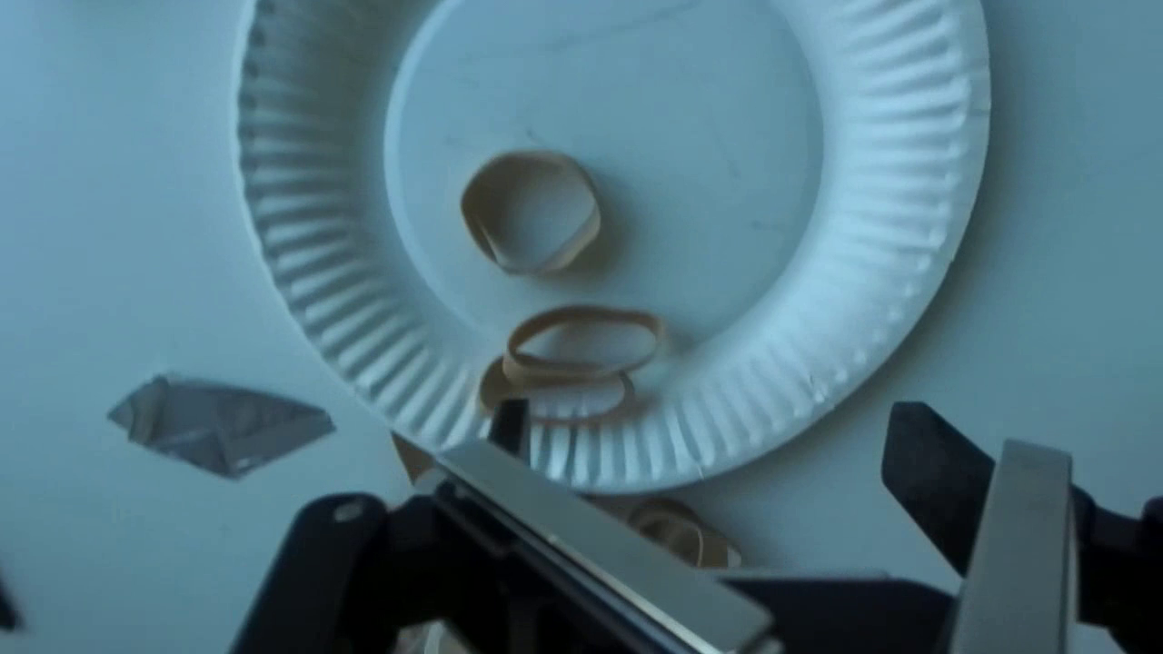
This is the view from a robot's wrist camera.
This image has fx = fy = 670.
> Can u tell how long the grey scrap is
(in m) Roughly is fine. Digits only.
0.07
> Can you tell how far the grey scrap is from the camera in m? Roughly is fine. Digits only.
0.24
